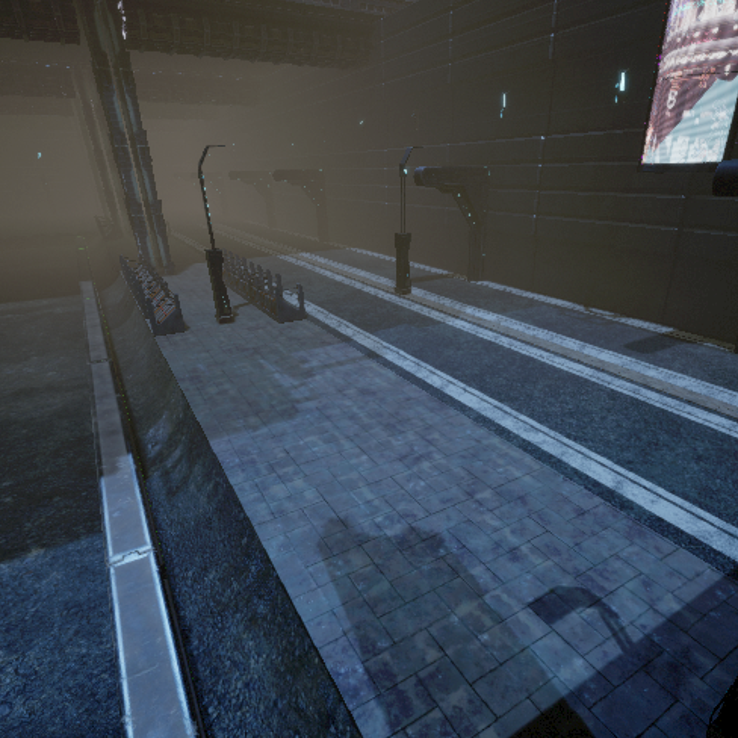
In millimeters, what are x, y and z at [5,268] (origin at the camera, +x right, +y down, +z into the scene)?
(-25876, -7006, 37257)

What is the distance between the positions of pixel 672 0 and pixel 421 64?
13.0 metres

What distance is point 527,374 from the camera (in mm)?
12437

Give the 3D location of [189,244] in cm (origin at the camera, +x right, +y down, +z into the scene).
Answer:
(-1341, -929, 3861)

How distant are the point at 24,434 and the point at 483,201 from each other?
741 inches

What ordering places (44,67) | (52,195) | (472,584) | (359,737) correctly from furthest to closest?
1. (52,195)
2. (44,67)
3. (472,584)
4. (359,737)

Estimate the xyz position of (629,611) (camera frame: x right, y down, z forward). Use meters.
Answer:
(3.18, 2.95, 5.46)

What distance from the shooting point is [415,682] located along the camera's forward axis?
4.84 metres

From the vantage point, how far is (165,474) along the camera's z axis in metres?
10.5

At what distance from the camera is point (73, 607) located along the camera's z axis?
750cm

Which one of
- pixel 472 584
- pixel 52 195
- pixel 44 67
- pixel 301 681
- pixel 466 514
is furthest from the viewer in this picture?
pixel 52 195

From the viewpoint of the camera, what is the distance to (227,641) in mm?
6462

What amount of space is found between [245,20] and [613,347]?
75.5 ft

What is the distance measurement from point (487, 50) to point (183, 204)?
225 ft

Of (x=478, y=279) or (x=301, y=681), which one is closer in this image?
(x=301, y=681)

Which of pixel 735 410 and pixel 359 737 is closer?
pixel 359 737

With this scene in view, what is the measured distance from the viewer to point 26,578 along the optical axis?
813 centimetres

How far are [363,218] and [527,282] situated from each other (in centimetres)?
1520

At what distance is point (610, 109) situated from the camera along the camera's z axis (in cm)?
1637

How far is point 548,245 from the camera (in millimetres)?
19703

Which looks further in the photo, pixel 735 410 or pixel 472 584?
pixel 735 410

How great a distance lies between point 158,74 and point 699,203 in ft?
134

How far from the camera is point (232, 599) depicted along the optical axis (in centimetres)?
699
